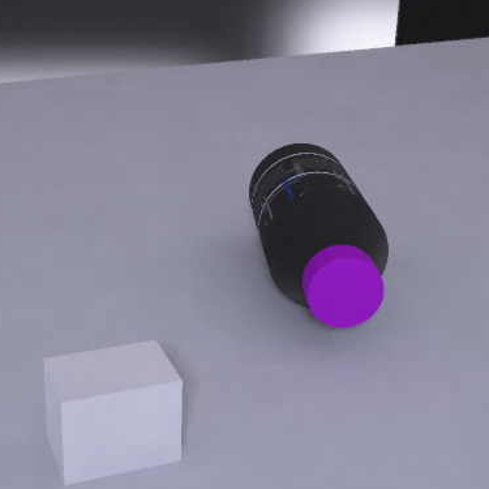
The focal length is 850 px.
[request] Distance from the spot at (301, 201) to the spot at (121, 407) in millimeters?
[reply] 137 millimetres
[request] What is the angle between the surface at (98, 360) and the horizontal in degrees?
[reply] 0 degrees
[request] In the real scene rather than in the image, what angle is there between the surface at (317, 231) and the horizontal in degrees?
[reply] 38 degrees
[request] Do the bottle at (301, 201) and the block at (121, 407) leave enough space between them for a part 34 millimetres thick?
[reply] yep
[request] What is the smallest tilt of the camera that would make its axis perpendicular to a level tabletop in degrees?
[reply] 67 degrees
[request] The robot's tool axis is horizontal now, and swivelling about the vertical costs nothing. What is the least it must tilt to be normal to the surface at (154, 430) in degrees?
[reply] 0 degrees
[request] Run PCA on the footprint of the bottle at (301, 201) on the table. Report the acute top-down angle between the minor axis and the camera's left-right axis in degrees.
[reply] 6 degrees
